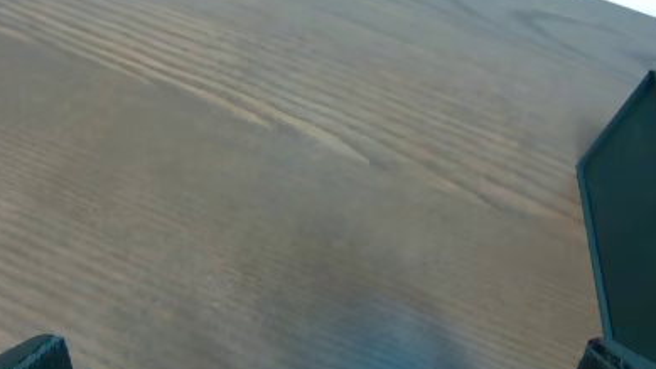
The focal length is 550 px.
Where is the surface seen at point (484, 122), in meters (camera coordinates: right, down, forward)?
(0.106, -0.043, 0.374)

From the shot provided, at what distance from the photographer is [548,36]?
1.572ft

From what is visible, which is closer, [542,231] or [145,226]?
[145,226]

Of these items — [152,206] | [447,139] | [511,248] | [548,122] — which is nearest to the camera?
[152,206]

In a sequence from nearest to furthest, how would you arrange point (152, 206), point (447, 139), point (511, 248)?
point (152, 206) → point (511, 248) → point (447, 139)

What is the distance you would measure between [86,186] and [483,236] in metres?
0.21

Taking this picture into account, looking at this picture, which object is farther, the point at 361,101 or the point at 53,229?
the point at 361,101

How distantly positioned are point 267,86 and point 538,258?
191mm

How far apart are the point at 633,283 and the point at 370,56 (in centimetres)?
22.4

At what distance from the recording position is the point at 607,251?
0.30 metres

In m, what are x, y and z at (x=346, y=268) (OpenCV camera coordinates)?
(0.009, 0.041, 0.271)

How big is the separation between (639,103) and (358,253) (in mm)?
181

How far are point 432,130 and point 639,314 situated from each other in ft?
0.52

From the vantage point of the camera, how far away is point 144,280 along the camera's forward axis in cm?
24.2

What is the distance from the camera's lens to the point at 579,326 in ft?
0.92

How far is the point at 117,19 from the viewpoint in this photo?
36.1 centimetres

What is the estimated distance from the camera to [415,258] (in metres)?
0.28

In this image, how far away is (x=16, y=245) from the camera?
23.9 centimetres

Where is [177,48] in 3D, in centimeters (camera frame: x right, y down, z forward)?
(-9.8, -8.9, 35.4)

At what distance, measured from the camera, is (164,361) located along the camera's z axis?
0.727 ft

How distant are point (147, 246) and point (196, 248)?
0.02 meters

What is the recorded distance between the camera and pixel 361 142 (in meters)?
0.33
